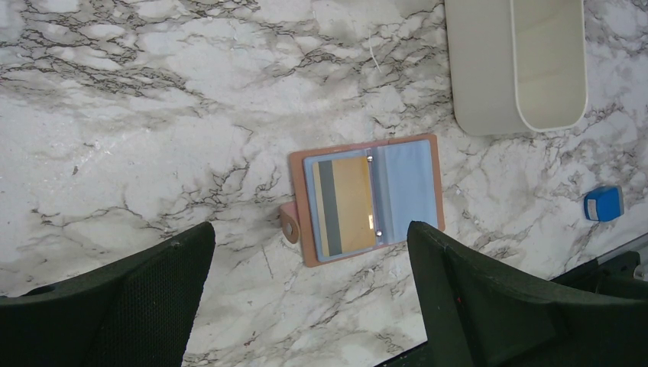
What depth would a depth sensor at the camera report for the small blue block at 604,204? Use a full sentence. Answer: The small blue block at 604,204 lies at roughly 44.7 cm from the camera.
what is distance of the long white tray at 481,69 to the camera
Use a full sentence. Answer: The long white tray at 481,69 appears at a camera distance of 31.1 cm.
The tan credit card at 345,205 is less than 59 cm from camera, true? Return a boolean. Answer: true
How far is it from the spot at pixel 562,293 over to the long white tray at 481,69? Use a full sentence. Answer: The straight-line distance between the spot at pixel 562,293 and the long white tray at 481,69 is 29.3 cm.
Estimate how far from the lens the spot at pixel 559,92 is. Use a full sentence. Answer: The z-distance from the camera to the spot at pixel 559,92 is 33.6 cm.
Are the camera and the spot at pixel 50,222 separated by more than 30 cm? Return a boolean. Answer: false
